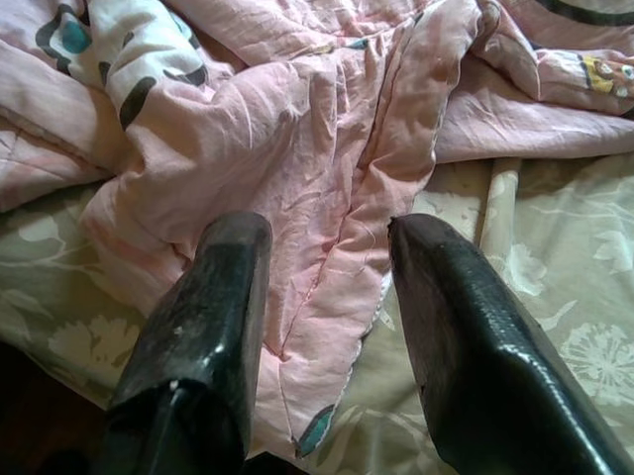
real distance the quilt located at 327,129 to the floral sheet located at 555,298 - 0.216 m.
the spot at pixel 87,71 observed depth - 0.297 m.
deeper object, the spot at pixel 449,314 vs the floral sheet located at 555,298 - The floral sheet located at 555,298.
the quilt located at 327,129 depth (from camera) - 0.293 m.
